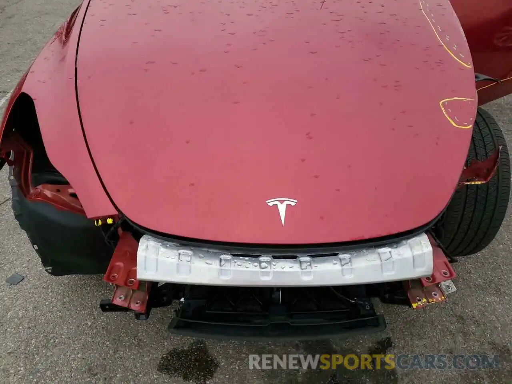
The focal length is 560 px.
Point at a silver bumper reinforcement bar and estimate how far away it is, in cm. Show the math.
Position in the image: (280, 268)
Edges: (137, 266), (431, 264)
Apparent span = sqrt((431 - 137)^2 + (266 - 264)^2) = 294 px
True span ≈ 97.7 cm
Depth = focal length * true span / apparent span = 560 * 97.7 / 294 = 186.1 cm
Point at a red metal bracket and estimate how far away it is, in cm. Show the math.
Position in the image: (126, 276)
Edges: (120, 234), (133, 310)
Apparent span = sqrt((133 - 120)^2 + (310 - 234)^2) = 77 px
True span ≈ 27.2 cm
Depth = focal length * true span / apparent span = 560 * 27.2 / 77 = 197.8 cm
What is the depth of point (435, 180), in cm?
196.3
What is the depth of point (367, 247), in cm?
187.5
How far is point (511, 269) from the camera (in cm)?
282.4
